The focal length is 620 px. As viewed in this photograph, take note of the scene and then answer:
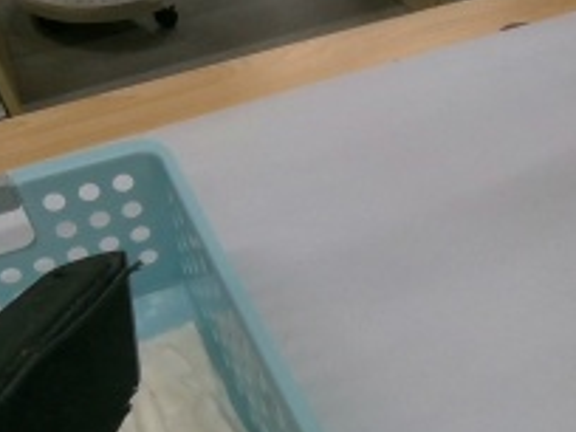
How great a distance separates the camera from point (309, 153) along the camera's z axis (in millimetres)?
401

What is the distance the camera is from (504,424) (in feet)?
0.843

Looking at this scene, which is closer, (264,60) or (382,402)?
(382,402)

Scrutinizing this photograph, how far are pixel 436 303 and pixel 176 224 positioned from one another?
0.134 metres

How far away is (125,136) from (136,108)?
3.5 centimetres

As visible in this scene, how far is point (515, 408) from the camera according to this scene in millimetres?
262

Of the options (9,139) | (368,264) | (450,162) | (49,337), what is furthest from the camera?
(9,139)

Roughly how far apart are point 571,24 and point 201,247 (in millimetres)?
421

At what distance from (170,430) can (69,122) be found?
0.298m

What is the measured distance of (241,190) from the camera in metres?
0.380

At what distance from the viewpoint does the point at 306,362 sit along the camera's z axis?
0.943 feet

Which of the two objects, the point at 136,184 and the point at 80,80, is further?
the point at 80,80

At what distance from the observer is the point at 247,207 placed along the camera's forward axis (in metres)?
0.368

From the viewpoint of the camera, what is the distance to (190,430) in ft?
0.817

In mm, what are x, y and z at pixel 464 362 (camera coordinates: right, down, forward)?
(83, 69, 281)

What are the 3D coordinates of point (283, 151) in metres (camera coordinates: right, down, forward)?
(-0.002, -0.042, 0.405)

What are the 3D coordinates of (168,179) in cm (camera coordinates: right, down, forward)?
(-5.1, -1.6, 27.0)

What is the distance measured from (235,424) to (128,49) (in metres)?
1.657

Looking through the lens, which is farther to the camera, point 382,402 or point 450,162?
point 450,162

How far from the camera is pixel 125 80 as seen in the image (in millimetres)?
1641

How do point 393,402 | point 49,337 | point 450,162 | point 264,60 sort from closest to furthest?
point 49,337
point 393,402
point 450,162
point 264,60

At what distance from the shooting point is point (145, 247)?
305mm

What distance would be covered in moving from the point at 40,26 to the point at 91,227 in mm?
1806
